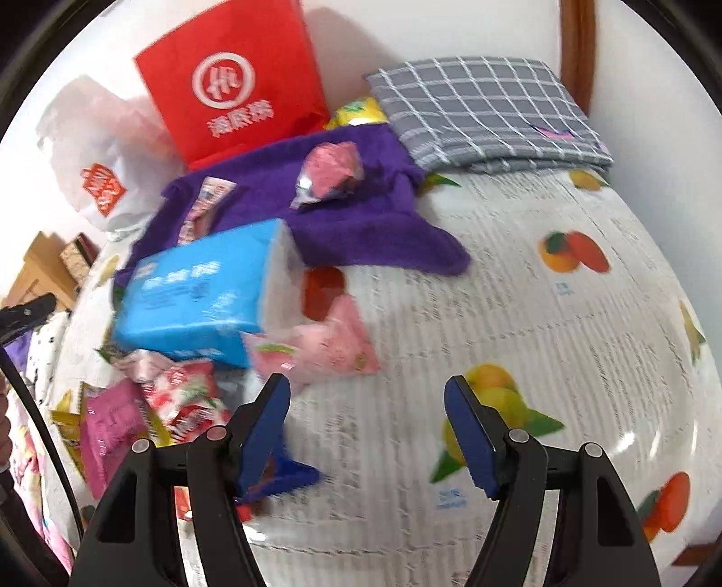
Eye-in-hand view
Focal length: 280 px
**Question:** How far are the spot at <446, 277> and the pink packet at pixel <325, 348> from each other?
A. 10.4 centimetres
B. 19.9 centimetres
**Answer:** A. 10.4 centimetres

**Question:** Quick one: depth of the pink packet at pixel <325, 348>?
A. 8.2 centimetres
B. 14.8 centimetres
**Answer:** B. 14.8 centimetres

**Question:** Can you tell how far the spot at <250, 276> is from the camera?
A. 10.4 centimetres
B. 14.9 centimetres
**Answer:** B. 14.9 centimetres

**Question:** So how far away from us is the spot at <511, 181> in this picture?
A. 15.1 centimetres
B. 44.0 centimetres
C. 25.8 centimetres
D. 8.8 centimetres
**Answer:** C. 25.8 centimetres

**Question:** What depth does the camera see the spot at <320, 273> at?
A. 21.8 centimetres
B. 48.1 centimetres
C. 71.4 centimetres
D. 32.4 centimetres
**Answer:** A. 21.8 centimetres

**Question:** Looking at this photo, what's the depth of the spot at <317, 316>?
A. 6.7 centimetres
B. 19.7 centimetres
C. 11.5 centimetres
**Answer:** B. 19.7 centimetres

